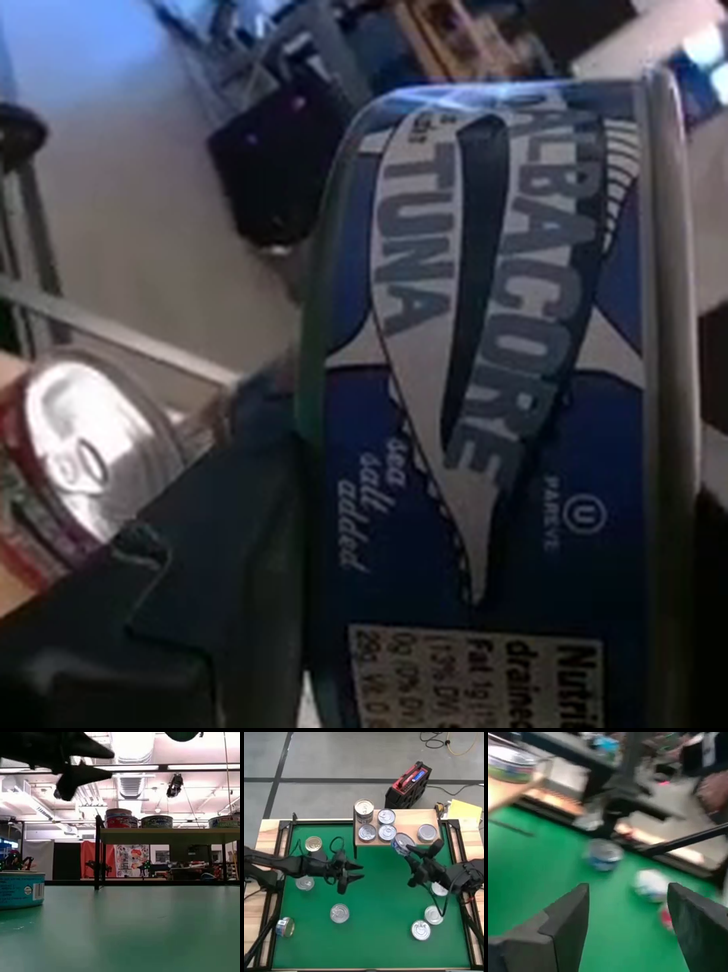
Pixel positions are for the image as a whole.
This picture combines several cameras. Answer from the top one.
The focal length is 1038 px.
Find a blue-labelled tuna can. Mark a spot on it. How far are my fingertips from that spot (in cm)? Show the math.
Where the fingertips would meet: at (486, 448), depth ≈ 10.9 cm
Blue-labelled tuna can: at (486, 438), depth ≈ 8.4 cm
Forward = object depth − fingertip depth = 8.4 − 10.9 = -2.5 cm
Right of the fingertips ≈ -0.2 cm
Down from the fingertips ≈ -0.5 cm
Straight-line distance = √(forward² + right² + down²) = √((-2.5)² + (-0.2)² + (-0.5)²) = 2.6 cm
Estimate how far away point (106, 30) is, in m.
3.418
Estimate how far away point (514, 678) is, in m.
0.084
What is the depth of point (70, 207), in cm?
257.1
